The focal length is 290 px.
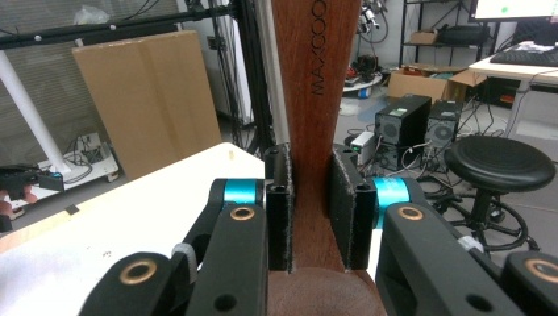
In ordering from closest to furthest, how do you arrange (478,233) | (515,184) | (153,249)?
1. (153,249)
2. (515,184)
3. (478,233)

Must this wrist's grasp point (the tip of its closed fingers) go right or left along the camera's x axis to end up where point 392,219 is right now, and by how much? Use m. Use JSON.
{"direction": "right", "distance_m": 0.017}

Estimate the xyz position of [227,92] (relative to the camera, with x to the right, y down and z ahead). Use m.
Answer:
(-0.280, -0.349, 1.545)

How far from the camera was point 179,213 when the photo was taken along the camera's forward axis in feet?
1.978

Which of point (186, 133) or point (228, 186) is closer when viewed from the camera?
point (228, 186)

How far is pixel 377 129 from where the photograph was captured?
5.748 feet

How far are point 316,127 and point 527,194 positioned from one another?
6.249 ft

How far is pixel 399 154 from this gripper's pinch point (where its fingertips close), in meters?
1.753

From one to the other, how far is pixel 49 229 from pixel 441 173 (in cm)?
180.5

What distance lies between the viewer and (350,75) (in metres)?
3.074

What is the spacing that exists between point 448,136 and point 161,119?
5.924 feet

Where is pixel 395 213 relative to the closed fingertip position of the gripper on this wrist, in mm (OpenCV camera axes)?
(18, 7, -46)

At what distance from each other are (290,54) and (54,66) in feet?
8.657

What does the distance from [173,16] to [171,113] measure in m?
0.869

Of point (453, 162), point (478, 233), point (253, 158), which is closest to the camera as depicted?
point (253, 158)

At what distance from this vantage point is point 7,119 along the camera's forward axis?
6.949ft

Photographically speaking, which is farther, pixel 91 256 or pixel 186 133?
pixel 186 133

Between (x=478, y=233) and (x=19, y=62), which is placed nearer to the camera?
(x=478, y=233)

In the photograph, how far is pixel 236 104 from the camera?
1.612 meters

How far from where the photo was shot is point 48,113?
211.1cm

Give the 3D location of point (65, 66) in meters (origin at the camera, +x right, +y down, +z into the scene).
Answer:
(-1.575, -0.670, 2.089)

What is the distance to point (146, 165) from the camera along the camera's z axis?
2.039 meters

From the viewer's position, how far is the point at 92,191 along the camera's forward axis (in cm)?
193.0

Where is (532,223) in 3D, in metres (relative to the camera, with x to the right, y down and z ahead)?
(1.174, 0.305, 1.316)

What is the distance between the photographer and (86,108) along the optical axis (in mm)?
2247

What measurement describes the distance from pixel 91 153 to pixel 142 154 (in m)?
0.427

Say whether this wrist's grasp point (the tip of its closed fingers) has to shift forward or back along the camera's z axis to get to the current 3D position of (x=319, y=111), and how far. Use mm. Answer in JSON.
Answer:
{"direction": "back", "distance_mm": 31}
